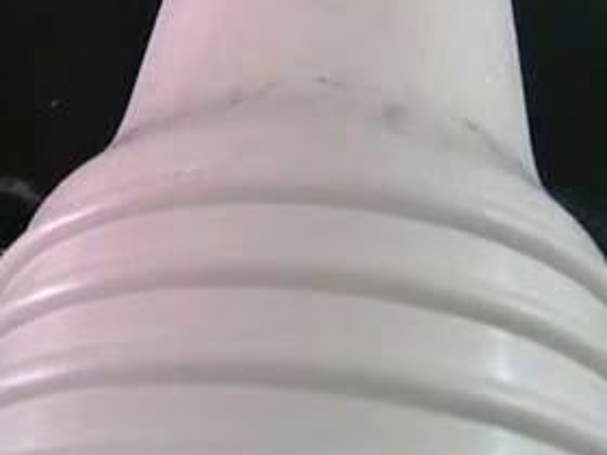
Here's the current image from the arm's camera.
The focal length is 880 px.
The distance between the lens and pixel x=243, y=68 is 0.07 m.
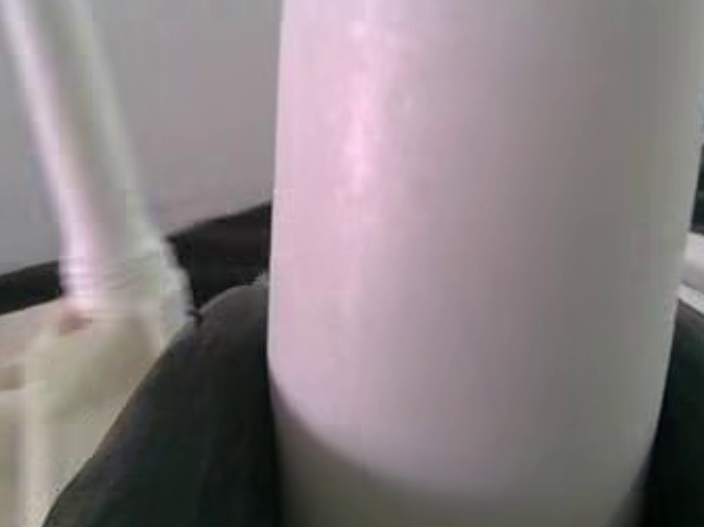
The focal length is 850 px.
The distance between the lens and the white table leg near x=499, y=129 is 0.06 m.
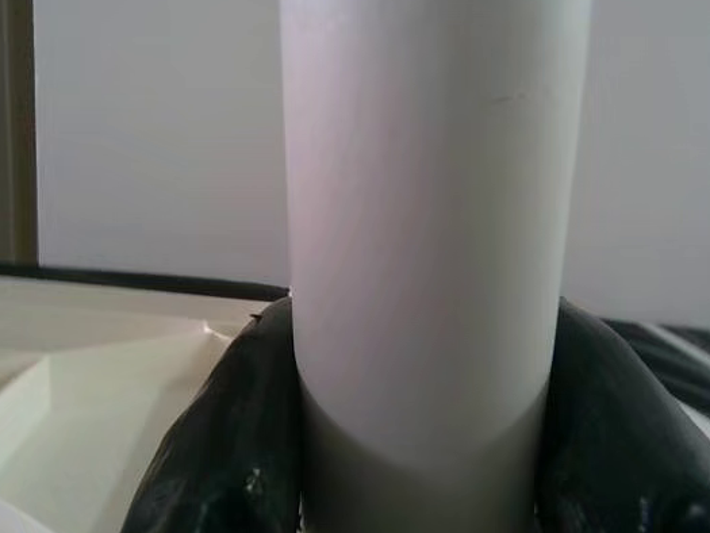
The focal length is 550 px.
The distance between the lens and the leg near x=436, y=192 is 0.06 m.
